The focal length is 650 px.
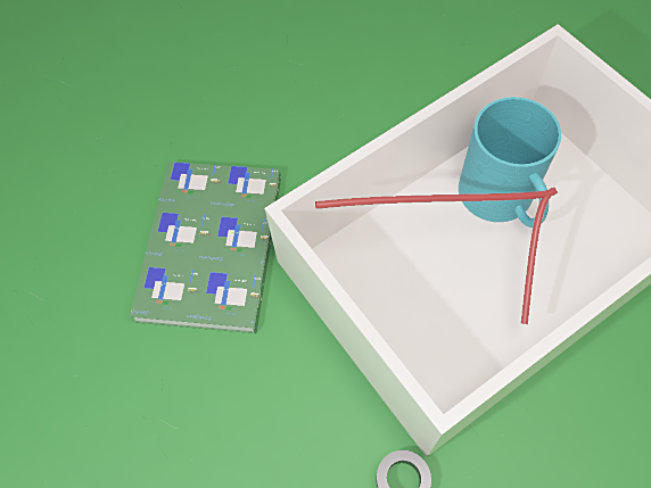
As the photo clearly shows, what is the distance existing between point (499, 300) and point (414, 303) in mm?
89

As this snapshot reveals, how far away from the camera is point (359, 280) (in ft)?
2.320

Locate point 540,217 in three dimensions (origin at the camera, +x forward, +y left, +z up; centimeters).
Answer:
(62.9, -20.7, 2.5)

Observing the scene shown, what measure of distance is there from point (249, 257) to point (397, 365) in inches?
9.23

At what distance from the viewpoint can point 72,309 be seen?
708 mm

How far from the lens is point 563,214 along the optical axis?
73.4 centimetres

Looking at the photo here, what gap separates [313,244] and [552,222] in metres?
0.269

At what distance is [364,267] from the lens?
71.4cm

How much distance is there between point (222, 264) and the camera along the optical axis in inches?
27.74

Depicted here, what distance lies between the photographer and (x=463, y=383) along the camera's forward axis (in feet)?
2.139

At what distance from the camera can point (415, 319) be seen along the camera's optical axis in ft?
2.246

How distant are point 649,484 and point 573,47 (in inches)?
17.40

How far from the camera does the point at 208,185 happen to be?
75.1 centimetres

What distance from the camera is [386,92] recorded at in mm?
825

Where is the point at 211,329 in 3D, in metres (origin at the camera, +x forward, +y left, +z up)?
(0.690, 0.123, -0.092)

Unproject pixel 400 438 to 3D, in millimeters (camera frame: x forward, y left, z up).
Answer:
(633, -73, -191)
